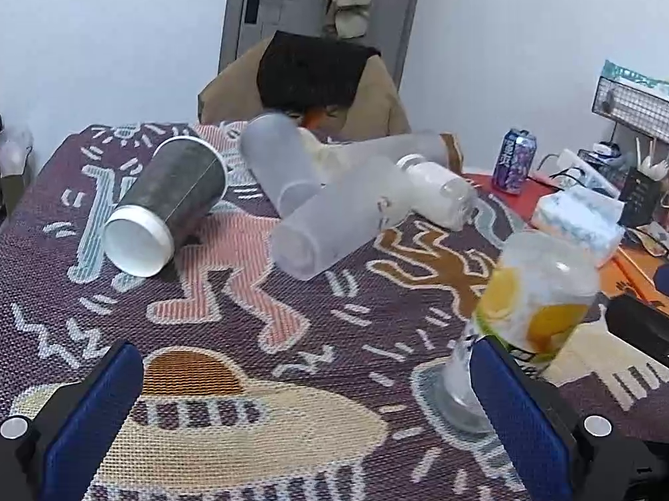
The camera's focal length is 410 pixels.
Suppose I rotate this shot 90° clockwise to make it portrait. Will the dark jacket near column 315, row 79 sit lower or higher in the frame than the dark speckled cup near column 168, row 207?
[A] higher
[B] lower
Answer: [B]
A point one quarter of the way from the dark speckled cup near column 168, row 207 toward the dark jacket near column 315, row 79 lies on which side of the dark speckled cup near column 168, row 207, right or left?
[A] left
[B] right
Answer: [B]
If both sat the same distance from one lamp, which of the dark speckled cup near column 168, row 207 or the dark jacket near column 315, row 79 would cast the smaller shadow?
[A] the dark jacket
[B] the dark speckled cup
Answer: [B]
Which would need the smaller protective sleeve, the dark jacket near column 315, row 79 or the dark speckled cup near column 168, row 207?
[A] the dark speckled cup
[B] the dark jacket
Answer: [A]
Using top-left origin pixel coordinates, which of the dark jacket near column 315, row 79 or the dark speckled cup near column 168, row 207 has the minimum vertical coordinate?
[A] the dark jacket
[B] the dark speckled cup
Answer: [A]
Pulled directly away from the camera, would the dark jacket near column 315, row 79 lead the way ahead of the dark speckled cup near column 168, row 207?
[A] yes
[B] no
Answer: [A]
